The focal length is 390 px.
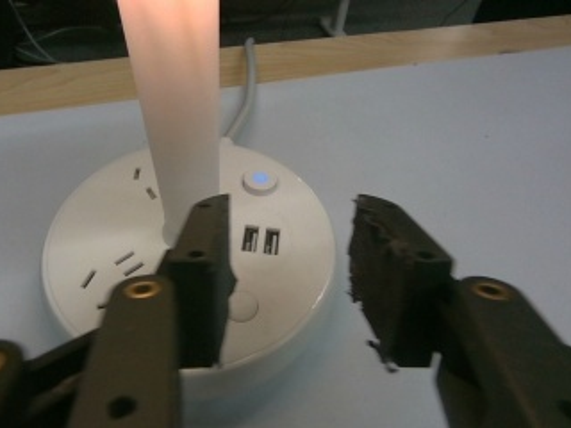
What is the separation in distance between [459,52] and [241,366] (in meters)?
0.371

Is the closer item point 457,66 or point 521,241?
point 521,241

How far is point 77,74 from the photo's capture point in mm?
303

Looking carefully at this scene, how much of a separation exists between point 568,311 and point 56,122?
296 millimetres

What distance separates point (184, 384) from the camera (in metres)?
0.121

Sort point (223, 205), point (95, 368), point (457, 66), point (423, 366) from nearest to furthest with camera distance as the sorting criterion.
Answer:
point (95, 368) → point (423, 366) → point (223, 205) → point (457, 66)

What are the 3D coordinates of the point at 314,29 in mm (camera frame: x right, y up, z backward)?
(121, 781, -1646)

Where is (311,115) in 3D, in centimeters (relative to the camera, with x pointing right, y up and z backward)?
(1.7, 6.7, -26.5)

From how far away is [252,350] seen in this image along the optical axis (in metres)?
0.127

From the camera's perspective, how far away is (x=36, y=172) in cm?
20.4

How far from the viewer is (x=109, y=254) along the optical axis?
0.142 meters

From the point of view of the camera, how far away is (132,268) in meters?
0.140

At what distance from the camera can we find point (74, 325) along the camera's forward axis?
12.4 centimetres

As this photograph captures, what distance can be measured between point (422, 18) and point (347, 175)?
77.90 inches

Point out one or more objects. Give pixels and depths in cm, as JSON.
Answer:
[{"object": "blue-lit button", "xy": [259, 181], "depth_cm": 17.3}, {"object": "bright stem", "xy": [177, 107], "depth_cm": 9.9}]

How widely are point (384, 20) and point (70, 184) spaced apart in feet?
6.319

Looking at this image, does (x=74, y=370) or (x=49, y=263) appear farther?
(x=49, y=263)

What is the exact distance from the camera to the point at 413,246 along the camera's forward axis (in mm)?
80
